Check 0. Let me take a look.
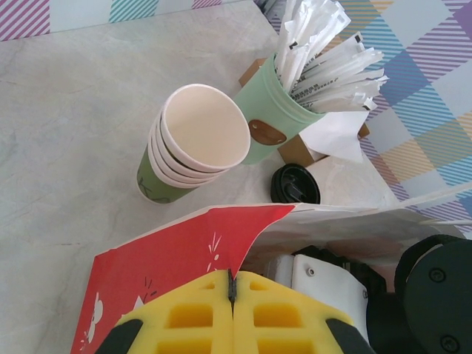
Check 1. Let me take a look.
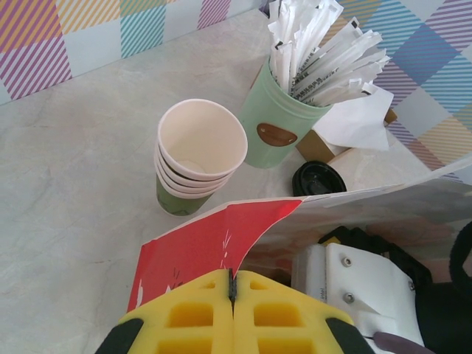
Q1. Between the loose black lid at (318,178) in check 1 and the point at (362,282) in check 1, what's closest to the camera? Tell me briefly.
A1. the point at (362,282) in check 1

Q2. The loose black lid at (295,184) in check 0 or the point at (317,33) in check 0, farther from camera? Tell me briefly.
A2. It's the loose black lid at (295,184) in check 0.

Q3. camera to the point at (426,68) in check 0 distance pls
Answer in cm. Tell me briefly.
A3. 59.1 centimetres from the camera.

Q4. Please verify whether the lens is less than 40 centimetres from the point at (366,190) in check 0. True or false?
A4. False

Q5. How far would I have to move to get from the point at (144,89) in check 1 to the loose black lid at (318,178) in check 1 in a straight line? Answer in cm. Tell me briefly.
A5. Estimated: 32.2 centimetres.

